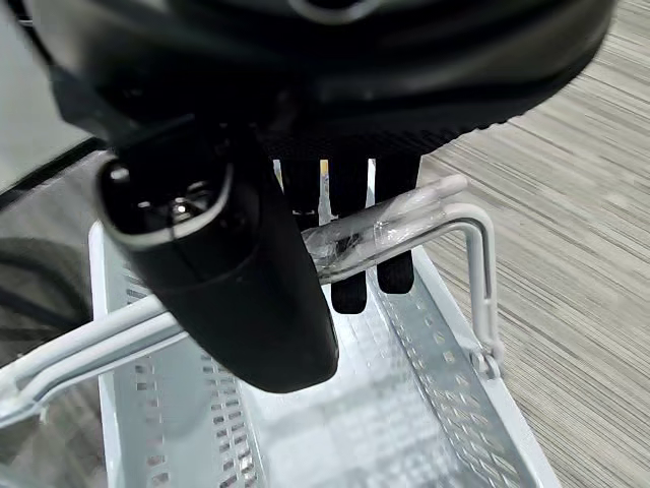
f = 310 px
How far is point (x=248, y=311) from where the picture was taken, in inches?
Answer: It's about 2.4 inches away.
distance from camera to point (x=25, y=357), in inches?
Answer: The camera is 4.2 inches from point (x=25, y=357).
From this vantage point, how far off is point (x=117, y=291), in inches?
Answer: Looks like 9.8 inches.
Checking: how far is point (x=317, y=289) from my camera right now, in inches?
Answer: The depth is 3.0 inches.
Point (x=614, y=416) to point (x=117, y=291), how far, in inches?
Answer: 33.1 inches or so.
